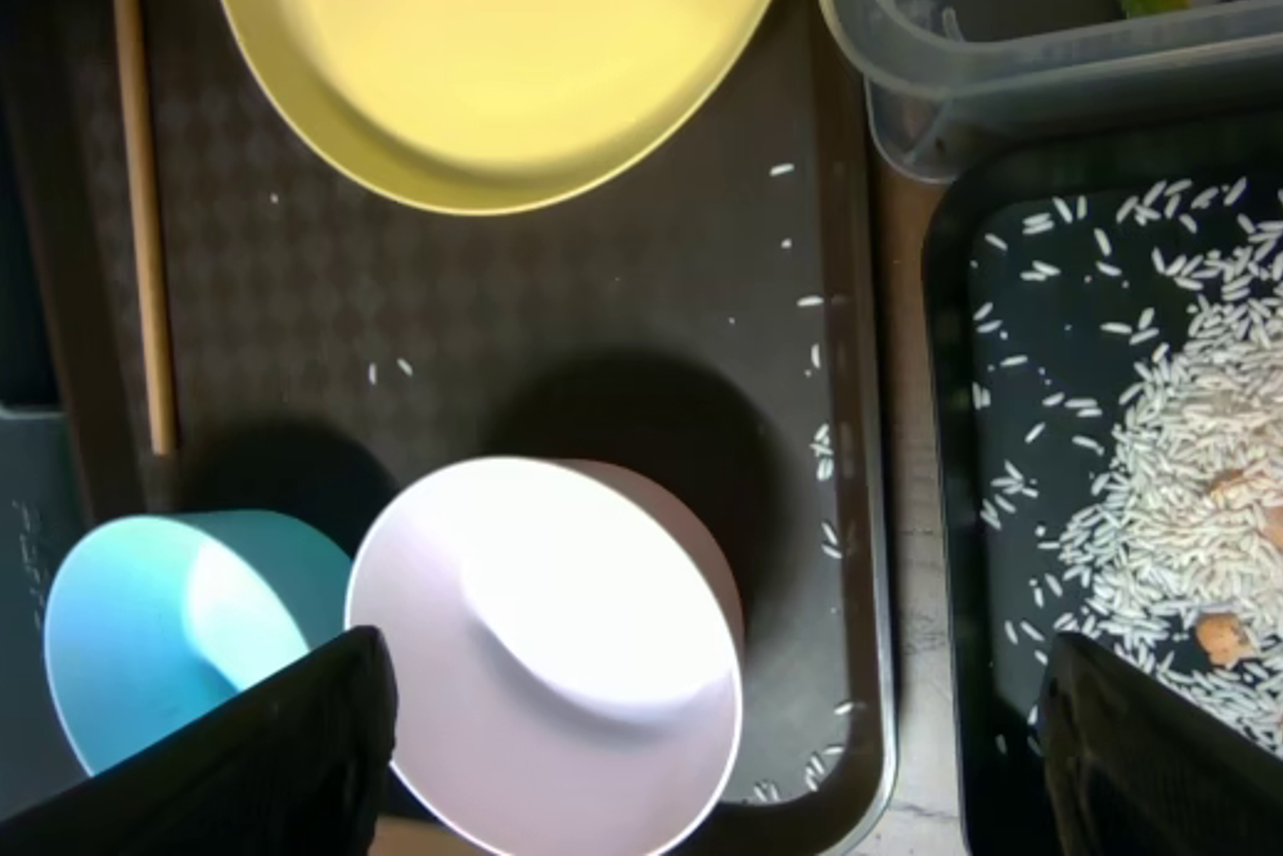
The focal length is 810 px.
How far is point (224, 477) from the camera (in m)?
0.298
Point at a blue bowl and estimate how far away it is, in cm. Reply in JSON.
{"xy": [199, 596], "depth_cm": 30.0}
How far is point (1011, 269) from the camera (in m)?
0.209
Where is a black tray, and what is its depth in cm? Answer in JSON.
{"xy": [596, 323], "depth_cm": 24.4}
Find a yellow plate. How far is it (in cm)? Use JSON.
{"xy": [480, 83], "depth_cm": 24.1}
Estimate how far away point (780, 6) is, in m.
0.213
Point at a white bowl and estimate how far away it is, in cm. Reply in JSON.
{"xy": [547, 591], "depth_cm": 26.2}
